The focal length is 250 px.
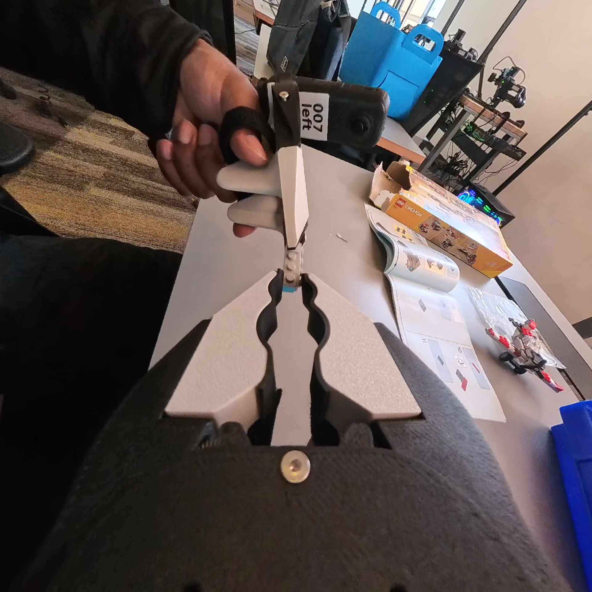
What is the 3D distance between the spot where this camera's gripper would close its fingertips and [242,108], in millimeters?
113

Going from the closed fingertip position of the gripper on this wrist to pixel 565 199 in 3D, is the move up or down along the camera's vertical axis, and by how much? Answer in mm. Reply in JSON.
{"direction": "up", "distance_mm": 837}

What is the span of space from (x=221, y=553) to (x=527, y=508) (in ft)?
1.14

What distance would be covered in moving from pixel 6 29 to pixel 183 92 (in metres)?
0.15

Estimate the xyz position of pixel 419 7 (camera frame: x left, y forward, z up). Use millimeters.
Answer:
(-2312, 4662, 5414)

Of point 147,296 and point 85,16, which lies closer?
point 85,16

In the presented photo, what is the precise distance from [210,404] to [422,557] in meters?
0.05

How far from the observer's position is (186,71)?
184 millimetres

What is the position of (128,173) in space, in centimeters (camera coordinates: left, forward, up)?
(96.4, 142.6, 70.2)

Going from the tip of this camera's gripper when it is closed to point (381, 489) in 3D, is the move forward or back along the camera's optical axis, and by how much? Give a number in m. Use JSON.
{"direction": "back", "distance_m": 0.105}

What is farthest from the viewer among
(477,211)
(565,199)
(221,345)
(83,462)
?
(565,199)

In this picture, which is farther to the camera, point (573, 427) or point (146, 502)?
point (573, 427)

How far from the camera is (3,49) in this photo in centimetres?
20.5

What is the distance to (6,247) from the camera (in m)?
0.28

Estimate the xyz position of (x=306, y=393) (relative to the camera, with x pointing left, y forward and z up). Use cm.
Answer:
(-0.9, 22.2, -8.8)

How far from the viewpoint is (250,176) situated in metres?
0.17

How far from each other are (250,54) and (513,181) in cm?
346.4

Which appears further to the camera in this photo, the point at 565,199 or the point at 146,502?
the point at 565,199

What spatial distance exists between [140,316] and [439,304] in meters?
0.42

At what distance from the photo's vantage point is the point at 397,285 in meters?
0.36

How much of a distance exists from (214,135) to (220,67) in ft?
0.15

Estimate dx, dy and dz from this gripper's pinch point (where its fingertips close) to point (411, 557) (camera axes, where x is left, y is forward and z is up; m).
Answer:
(-0.020, -0.113, -0.057)

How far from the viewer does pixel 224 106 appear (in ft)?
0.60

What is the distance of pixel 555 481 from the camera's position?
0.883 feet

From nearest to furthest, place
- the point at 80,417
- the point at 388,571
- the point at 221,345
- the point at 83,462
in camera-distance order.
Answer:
1. the point at 388,571
2. the point at 221,345
3. the point at 83,462
4. the point at 80,417

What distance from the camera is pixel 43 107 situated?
1492 millimetres

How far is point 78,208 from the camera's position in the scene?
3.823 ft
